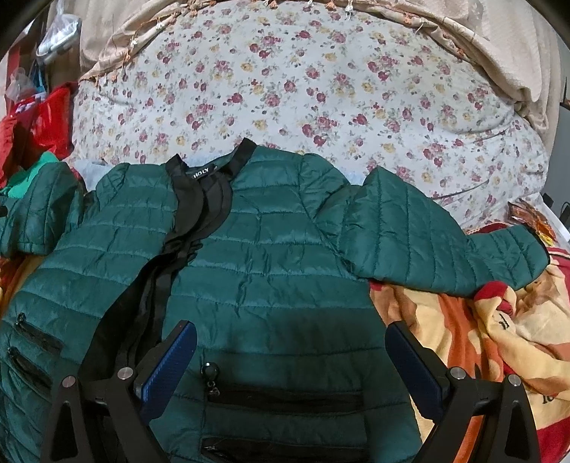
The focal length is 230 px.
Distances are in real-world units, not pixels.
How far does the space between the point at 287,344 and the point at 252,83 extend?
1.595ft

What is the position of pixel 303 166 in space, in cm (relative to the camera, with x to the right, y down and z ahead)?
(2.9, -10.3, 35.9)

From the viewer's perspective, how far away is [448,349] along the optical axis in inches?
6.78

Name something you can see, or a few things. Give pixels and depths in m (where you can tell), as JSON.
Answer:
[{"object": "flowered sheet", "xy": [323, 80], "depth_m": 0.408}, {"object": "blanket", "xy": [504, 330]}]

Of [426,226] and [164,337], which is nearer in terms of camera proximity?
[164,337]

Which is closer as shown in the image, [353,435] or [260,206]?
[353,435]

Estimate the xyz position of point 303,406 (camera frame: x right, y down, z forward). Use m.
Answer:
(0.012, 0.119, 0.127)

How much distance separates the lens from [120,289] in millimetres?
192

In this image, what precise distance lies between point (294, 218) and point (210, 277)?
0.138m

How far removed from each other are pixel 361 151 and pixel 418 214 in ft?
0.616

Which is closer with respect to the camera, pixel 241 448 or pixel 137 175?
pixel 241 448

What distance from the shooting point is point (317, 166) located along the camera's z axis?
35.9 cm

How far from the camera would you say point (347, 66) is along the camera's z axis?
0.396m

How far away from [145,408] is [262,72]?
543mm

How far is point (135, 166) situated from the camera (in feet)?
1.234

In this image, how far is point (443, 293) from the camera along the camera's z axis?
25.3cm

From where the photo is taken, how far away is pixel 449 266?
262 millimetres

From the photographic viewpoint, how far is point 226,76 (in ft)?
1.372
